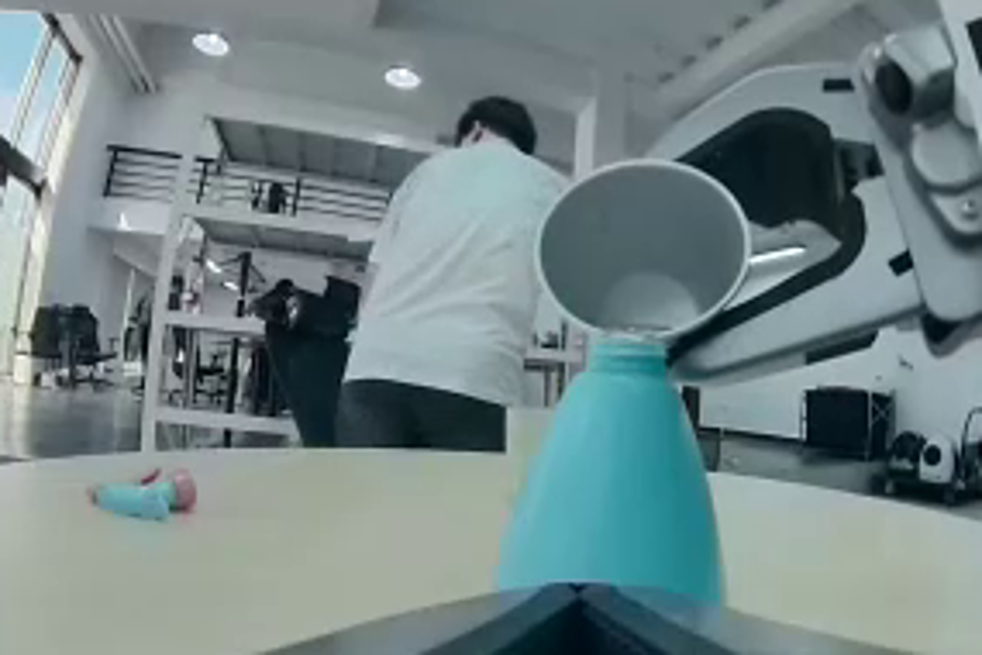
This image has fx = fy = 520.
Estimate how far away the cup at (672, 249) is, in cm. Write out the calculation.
Actual size ≈ 7.8 cm
Edge pixels: (539, 249), (749, 249)
Size in pixels = 749 - 539 = 210 px
Distance = focal length · actual size / size in pixels = 520 · 7.8 / 210 = 19.3 cm
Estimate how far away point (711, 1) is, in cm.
241.7
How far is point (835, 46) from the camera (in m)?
2.581
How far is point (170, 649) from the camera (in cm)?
16.5
